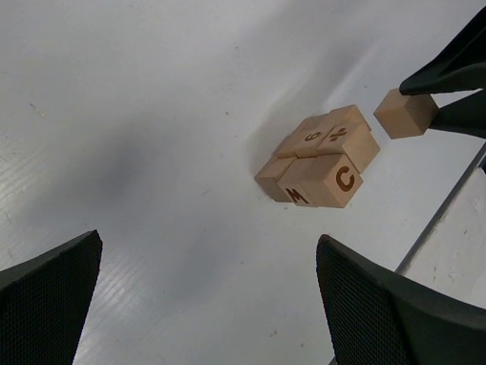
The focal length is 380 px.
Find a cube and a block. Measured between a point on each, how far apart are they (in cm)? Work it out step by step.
Cube: at (325, 181), depth ≈ 26.9 cm
Block: at (406, 116), depth ≈ 27.6 cm
Difference across the image ≈ 7.9 cm
Depth difference = 27.6 - 26.9 = 0.7 cm
Total distance = sqrt(difference across the image^2 + depth difference^2) = sqrt(7.9^2 + 0.7^2) = 7.9 cm
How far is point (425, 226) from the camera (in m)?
0.47
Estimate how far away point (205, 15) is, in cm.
33.9
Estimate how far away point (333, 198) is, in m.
0.28
